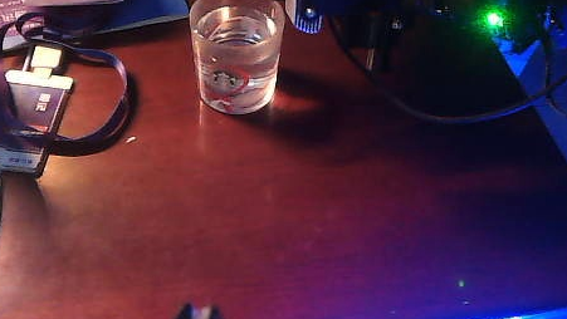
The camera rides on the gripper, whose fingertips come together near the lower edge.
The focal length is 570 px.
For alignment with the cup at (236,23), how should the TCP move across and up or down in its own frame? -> 0.4 in to the left; 4.4 in down
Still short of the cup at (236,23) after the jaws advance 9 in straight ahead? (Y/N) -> Y
